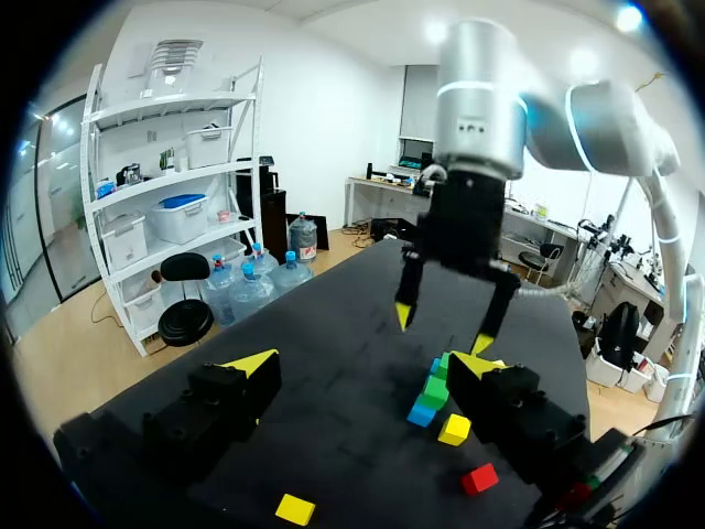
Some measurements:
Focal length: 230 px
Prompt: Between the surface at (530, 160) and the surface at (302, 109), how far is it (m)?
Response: 2.612 metres

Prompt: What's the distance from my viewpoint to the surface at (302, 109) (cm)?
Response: 179.9 centimetres

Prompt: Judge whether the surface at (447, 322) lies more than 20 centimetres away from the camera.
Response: yes

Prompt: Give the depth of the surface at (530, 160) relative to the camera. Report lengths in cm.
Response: 201.6 centimetres

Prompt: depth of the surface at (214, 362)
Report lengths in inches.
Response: 11.6 inches

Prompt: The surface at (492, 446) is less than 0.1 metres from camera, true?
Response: no

